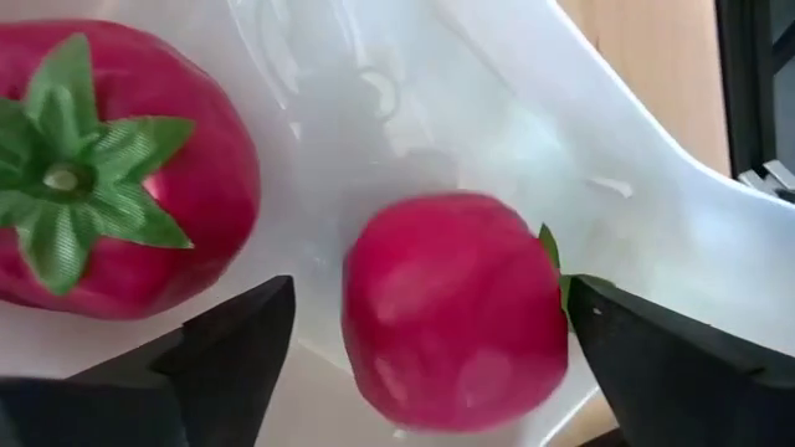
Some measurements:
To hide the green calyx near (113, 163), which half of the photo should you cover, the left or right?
left
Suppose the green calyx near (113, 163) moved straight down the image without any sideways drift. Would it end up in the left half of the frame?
yes
